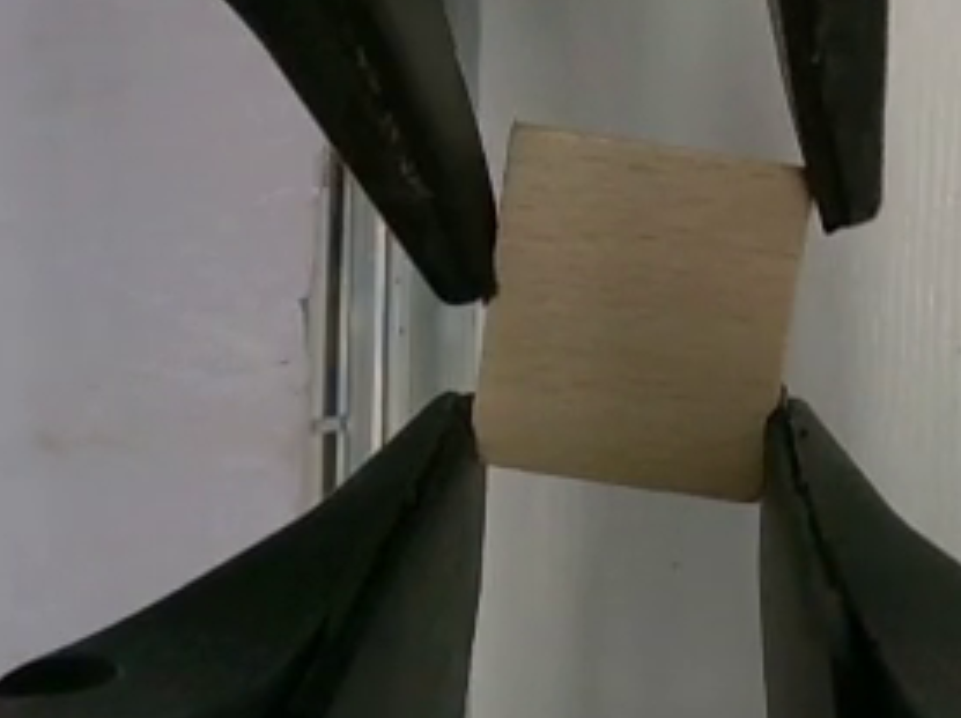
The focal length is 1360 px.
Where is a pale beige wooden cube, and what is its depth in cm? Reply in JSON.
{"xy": [650, 258], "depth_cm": 13.4}
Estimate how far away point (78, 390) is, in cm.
37.0
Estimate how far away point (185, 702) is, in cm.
6.8
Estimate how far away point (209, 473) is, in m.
0.353
